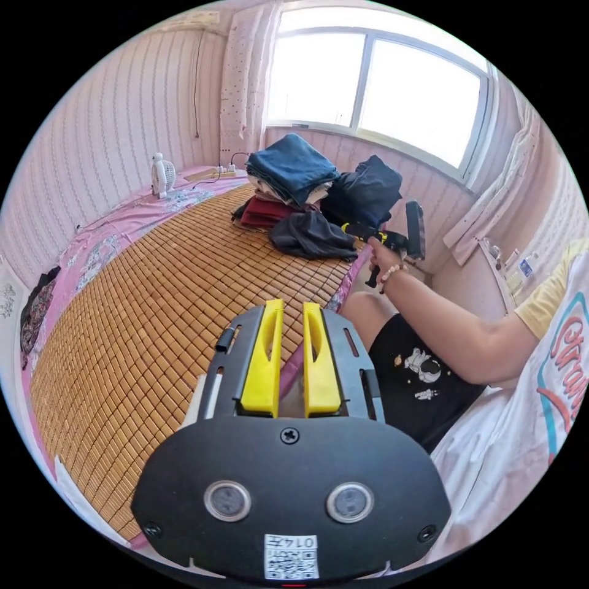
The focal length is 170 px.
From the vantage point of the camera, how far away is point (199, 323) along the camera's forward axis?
449mm

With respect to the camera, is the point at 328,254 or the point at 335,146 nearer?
the point at 328,254

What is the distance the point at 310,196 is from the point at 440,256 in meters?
1.651

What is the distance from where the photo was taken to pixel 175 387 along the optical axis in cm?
33.8

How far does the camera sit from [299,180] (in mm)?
581

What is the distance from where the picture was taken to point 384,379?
1.072 ft

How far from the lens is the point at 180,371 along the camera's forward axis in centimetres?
36.4

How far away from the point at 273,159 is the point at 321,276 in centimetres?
53.4

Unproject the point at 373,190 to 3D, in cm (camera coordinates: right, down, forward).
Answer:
(35.3, -50.9, 66.2)

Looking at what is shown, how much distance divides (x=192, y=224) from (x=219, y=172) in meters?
0.889

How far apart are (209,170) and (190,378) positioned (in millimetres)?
2015

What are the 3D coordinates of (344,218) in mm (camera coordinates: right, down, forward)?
(228, -396, 762)

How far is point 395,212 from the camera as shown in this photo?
1.527 metres

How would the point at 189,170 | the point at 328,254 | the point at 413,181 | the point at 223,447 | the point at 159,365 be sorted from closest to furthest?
1. the point at 223,447
2. the point at 159,365
3. the point at 328,254
4. the point at 413,181
5. the point at 189,170

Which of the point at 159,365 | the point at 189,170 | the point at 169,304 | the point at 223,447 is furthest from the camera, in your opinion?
the point at 189,170

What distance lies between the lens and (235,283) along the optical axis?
0.547 meters

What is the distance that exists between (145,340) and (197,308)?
0.201m

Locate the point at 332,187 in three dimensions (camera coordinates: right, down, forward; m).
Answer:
(0.164, -0.529, 0.702)

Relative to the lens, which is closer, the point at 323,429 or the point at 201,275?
the point at 323,429

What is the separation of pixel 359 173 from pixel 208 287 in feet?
2.735

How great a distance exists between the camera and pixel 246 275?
1.876 feet

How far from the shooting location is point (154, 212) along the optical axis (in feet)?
2.782

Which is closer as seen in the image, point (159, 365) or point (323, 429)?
point (323, 429)
